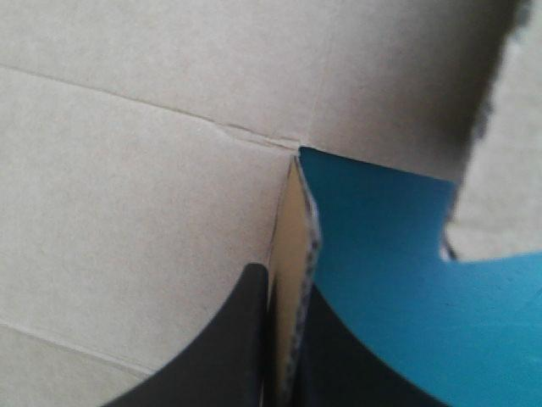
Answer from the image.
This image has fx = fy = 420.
Q1. Is the point at <51, 272> nearer to the camera than the point at <356, 21>, or the other way round?
A1. The point at <356, 21>.

Q2. How far is the point at <465, 76> from where the picture was taken? [centimeters]
A2. 12.4 centimetres.

Q3. What's the distance to the point at <379, 100> from the camera position? [centimeters]
A3. 13.1 centimetres.

Q4. Camera distance of the point at <152, 288>? [centimeters]
A4. 16.8 centimetres.

